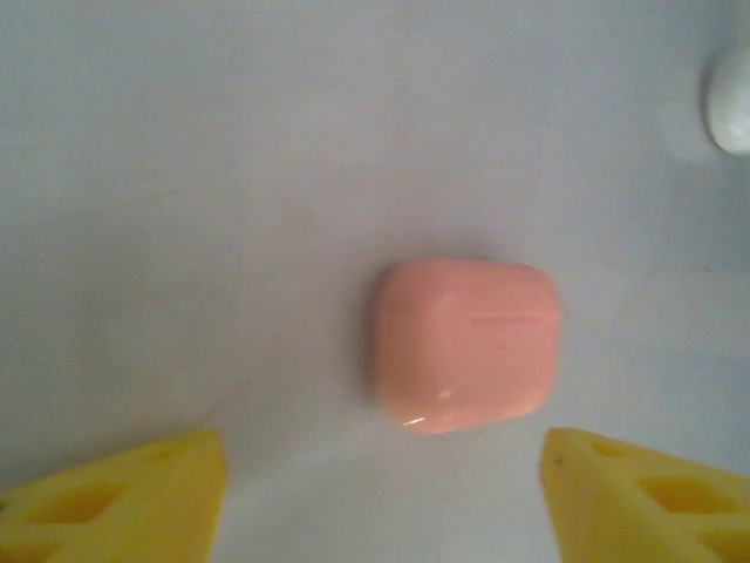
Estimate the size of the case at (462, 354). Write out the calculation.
Real size ≈ 4.3 cm
Opposite edges: (459, 428), (467, 260)
Apparent size = √((467 - 459)² + (428 - 260)²) = 168 px
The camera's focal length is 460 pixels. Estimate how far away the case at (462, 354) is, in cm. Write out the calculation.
Depth = focal length · real size / apparent size = 460 · 4.3 / 168 = 11.8 cm
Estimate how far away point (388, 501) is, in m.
0.126
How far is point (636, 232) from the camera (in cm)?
19.6
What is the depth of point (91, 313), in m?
0.086
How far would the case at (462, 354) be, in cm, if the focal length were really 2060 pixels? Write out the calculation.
Depth = focal length · real size / apparent size = 2060 · 4.3 / 168 = 52.7 cm
